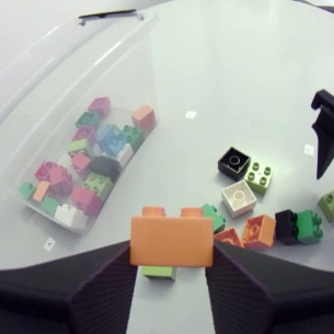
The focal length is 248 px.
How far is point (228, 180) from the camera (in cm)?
32.0
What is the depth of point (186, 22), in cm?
61.3
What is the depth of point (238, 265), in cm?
6.5
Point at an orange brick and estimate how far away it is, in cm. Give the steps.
Location: (172, 238)
Edges: (130, 237), (214, 237)
Apparent size = 214 - 130 = 84 px
Actual size ≈ 3.2 cm
Distance = focal length * actual size / apparent size = 248 * 3.2 / 84 = 9.4 cm
